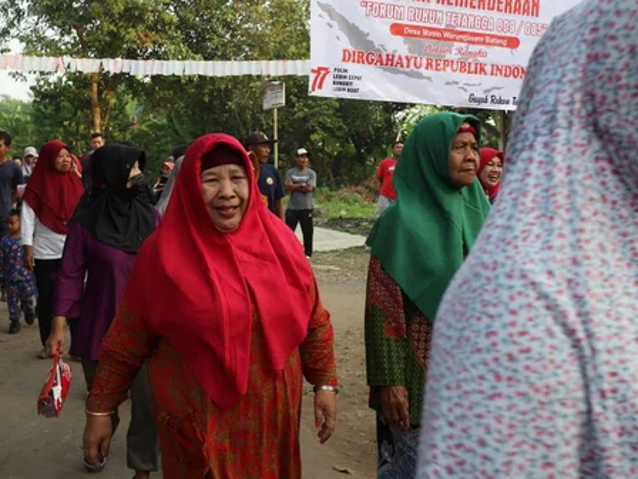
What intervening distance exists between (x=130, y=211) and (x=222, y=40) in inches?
718

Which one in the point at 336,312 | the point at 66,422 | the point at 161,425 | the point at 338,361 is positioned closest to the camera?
the point at 161,425

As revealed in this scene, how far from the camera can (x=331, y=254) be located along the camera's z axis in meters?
12.4

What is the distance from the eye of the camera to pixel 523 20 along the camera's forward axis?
7588mm

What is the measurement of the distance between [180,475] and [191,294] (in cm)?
61

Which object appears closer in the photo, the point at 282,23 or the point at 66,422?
the point at 66,422

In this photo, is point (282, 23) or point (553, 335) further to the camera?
point (282, 23)

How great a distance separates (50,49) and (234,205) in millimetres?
18717

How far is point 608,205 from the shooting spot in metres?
0.98

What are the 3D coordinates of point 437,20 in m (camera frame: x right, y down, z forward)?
(1.15, -2.11, 7.19)

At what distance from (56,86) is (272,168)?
14762 millimetres

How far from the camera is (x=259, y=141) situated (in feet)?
24.6

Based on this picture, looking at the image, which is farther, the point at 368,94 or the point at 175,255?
the point at 368,94

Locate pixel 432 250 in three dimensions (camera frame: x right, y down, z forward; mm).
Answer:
(432, 41, 2850)

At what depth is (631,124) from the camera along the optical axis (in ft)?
3.15

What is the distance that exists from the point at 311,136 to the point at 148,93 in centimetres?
907

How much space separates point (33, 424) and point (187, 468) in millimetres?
2870

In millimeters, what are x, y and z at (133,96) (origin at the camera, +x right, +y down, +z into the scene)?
(-5536, -4267, 22511)

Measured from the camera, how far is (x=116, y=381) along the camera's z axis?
2.58 meters

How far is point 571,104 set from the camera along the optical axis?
0.99 meters

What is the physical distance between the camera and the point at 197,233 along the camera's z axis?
2601mm

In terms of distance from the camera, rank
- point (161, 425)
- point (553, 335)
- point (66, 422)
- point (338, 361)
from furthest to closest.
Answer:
point (338, 361)
point (66, 422)
point (161, 425)
point (553, 335)

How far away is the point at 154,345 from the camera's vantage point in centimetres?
260
